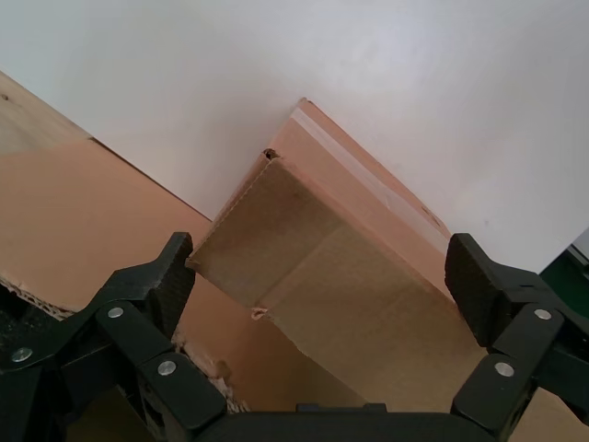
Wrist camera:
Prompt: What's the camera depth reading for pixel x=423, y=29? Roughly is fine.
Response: Around 34 cm.

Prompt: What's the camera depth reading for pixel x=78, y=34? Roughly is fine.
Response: Around 35 cm.

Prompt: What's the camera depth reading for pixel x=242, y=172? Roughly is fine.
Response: Around 39 cm.

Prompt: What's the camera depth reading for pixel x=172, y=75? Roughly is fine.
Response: Around 36 cm.

